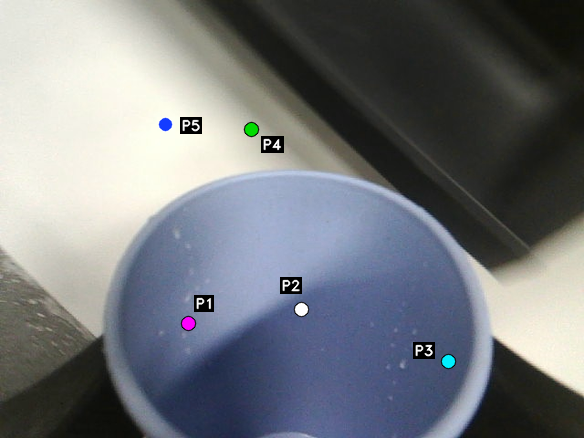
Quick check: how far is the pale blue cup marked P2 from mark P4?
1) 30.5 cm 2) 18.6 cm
2
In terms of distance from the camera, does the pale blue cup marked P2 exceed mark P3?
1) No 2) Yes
2
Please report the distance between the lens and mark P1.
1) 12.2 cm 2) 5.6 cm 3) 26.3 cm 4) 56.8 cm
1
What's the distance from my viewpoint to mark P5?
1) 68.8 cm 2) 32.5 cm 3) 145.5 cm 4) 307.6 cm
2
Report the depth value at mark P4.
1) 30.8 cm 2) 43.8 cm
1
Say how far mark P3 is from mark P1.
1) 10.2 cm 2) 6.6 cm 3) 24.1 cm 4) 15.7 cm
2
